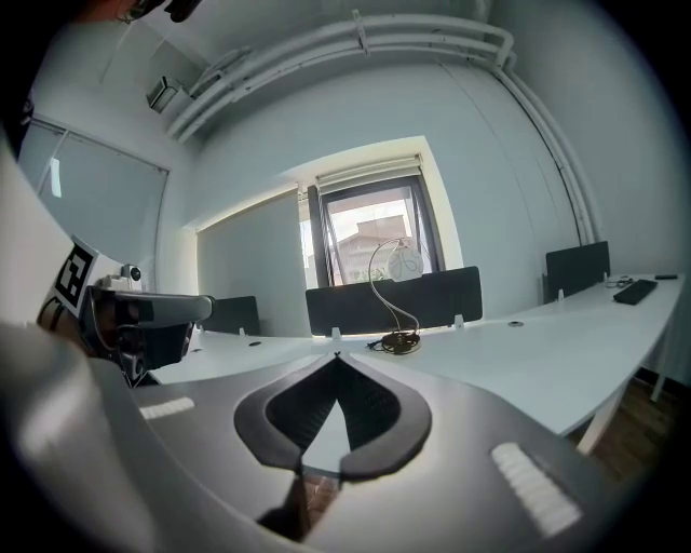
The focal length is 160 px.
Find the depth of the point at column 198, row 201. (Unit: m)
1.106 m
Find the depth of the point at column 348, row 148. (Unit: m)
0.790 m
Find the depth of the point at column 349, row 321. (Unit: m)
0.719 m
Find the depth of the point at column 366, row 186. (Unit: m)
1.061 m
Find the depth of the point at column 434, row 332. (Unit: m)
0.617 m
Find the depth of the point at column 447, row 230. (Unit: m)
0.767 m
